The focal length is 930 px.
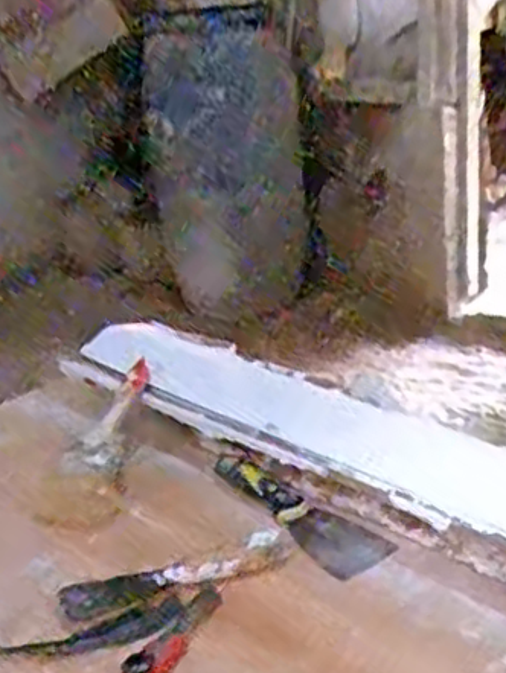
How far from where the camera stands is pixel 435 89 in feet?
8.980

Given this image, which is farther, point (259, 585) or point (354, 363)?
point (354, 363)

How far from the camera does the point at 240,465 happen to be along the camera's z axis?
2.611ft

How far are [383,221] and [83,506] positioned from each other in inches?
89.33

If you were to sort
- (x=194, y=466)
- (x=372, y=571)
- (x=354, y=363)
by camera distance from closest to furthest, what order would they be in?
(x=372, y=571), (x=194, y=466), (x=354, y=363)

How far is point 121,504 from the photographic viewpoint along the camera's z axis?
2.551 feet

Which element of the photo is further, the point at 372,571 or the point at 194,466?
the point at 194,466

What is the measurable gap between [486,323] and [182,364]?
2147 millimetres

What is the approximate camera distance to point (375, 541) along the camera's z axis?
692 millimetres

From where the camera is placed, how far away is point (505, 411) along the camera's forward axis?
2.465 meters

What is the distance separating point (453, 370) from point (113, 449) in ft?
6.607

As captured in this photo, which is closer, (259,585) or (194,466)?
(259,585)

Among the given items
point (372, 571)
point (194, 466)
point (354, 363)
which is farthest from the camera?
point (354, 363)

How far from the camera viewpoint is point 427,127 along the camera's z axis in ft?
9.189

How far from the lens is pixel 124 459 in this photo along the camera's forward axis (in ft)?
2.677

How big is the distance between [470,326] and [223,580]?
91.13 inches

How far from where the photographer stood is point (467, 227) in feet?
9.257

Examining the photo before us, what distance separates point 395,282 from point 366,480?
7.297 feet

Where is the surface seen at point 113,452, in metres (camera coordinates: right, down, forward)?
(-0.122, 0.104, 0.818)

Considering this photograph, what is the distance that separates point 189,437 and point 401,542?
0.241 m

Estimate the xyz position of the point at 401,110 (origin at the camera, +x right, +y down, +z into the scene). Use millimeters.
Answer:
(437, -635, 2861)

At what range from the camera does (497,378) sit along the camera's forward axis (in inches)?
102.94

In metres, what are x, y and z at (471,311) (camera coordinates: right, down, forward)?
(0.672, -0.068, 2.885)
